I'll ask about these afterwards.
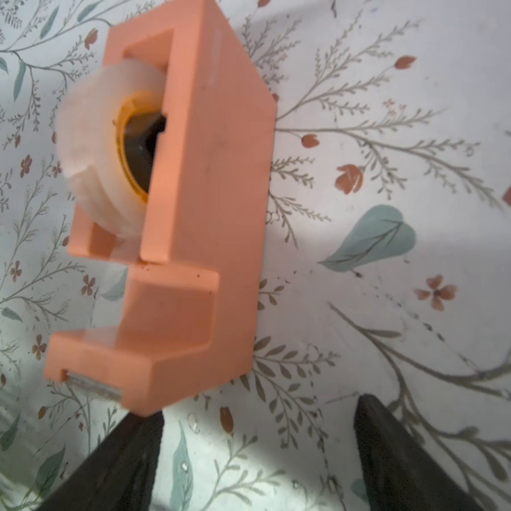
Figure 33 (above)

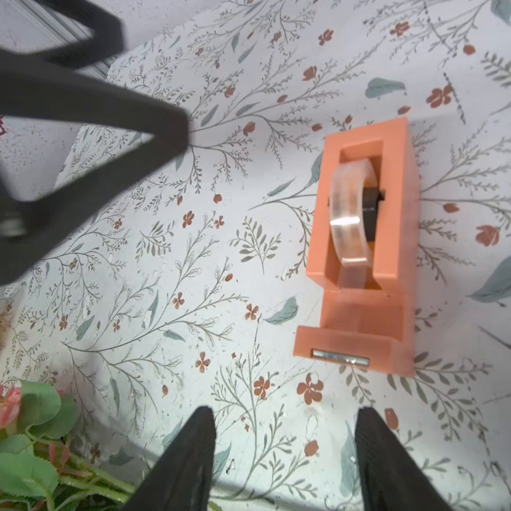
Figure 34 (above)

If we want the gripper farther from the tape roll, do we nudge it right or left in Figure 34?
left
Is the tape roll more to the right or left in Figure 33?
left
